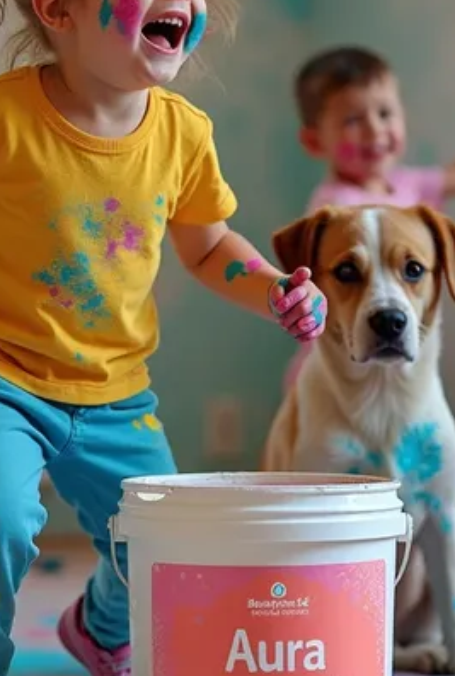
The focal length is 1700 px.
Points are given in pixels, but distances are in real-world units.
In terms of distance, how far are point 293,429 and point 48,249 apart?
69cm

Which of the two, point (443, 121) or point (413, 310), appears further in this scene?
point (443, 121)

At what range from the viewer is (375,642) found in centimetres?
165

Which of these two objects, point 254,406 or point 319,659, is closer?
point 319,659

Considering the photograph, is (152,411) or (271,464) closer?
(152,411)

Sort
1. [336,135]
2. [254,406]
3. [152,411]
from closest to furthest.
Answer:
1. [152,411]
2. [336,135]
3. [254,406]

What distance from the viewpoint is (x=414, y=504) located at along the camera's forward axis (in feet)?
7.65

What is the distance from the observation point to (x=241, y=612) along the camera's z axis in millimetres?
1588

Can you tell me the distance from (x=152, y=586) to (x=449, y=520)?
0.79m

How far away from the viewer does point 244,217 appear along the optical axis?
4.14m

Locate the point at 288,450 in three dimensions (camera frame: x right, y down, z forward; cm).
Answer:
(9, 16, 243)

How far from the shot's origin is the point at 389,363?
2289 millimetres

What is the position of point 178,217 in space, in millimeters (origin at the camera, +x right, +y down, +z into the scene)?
(-59, -144, 2015)

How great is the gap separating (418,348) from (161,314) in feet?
5.92

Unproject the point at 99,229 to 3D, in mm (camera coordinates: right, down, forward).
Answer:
(-142, -121, 1881)

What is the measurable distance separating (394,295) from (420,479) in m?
0.26

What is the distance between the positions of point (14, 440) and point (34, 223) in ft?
0.79

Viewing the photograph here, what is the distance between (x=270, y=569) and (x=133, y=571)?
17cm

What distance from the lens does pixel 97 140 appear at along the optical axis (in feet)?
6.22

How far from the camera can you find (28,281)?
185 cm

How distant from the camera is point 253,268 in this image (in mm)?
1973

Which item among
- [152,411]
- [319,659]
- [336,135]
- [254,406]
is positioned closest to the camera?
[319,659]

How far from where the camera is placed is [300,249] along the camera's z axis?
2347 mm
